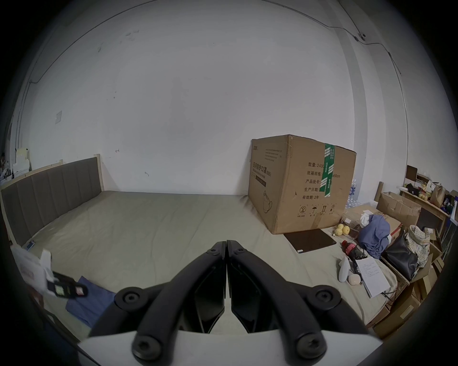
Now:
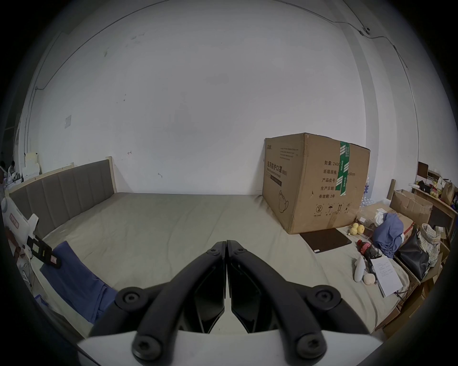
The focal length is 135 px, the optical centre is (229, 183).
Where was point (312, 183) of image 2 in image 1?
[296, 184]
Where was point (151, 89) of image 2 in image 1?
[141, 87]
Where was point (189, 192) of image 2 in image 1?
[175, 191]
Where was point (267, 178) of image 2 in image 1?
[252, 178]
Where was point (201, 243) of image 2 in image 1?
[184, 241]
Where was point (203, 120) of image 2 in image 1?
[191, 120]
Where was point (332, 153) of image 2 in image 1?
[317, 154]
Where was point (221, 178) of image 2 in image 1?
[207, 178]
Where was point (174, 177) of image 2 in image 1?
[160, 176]
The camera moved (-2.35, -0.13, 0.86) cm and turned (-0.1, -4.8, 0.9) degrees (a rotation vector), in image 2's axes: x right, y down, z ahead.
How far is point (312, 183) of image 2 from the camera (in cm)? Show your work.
Match in image 1: (296, 184)
Lens distortion: too large to triangulate
Depth ≈ 54.5 cm
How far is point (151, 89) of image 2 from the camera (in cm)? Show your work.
Match in image 1: (141, 87)
Lens distortion: too large to triangulate
Depth ≈ 89.8 cm
